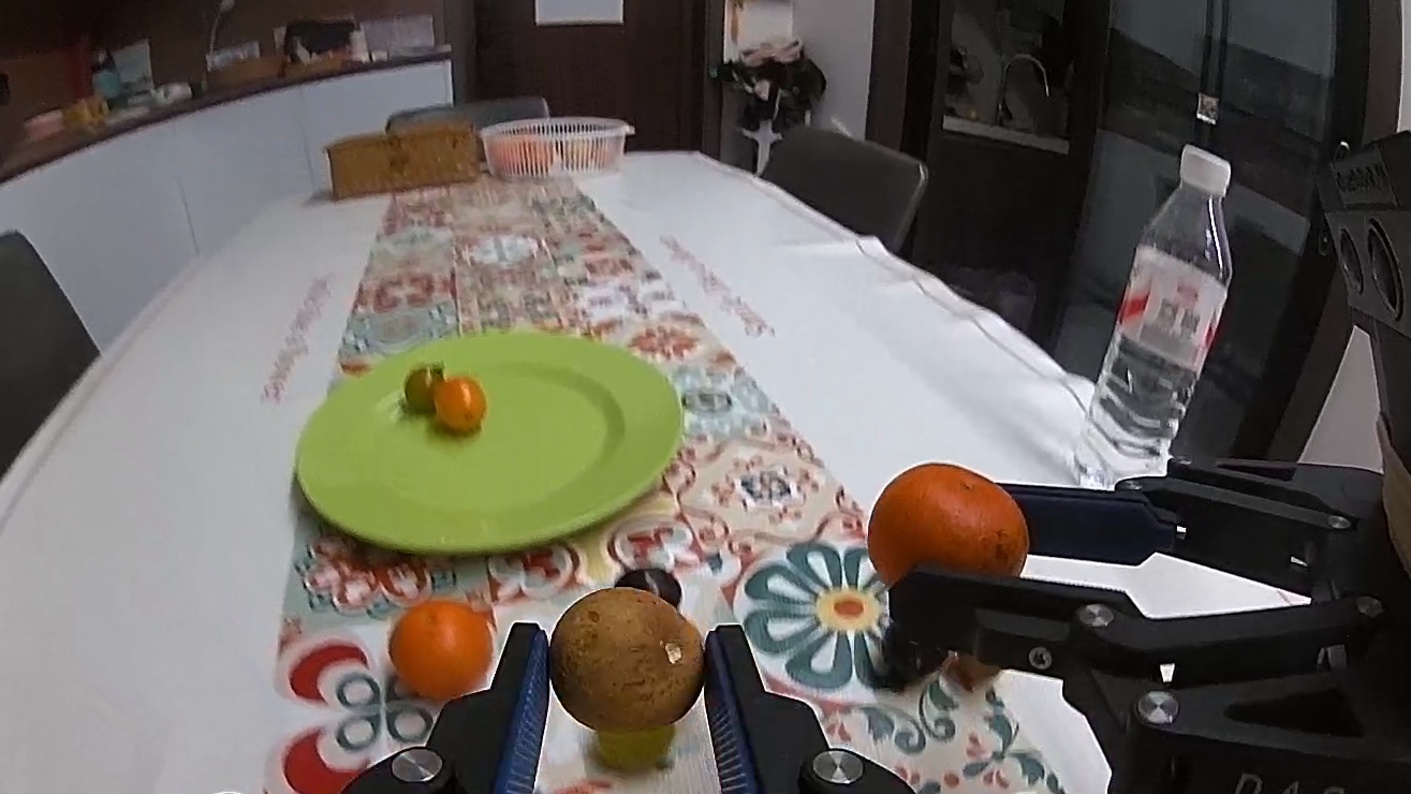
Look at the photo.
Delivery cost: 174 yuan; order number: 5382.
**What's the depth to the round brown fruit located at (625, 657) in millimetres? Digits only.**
108

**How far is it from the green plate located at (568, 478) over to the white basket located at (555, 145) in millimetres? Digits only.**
799

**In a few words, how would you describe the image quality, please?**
Slightly soft and grainy.

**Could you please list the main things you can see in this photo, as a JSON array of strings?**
["green plate", "orange fruits", "round brown fruit", "plastic bottle", "patterned table runner", "white table", "white basket", "brown box", "chairs", "black grippers"]

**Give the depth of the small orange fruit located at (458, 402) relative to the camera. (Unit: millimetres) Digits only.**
359

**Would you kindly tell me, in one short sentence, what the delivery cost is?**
The delivery cost is 174 yuan.

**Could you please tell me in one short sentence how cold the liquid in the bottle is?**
I'm sorry, but the liquid's temperature can't be told from a photo.

